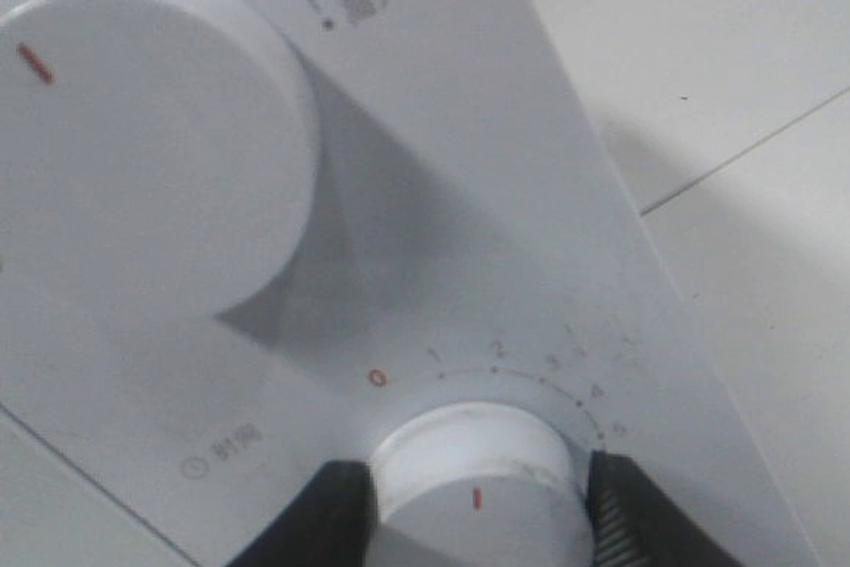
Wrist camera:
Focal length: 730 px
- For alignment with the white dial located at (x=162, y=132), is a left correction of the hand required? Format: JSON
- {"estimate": true}
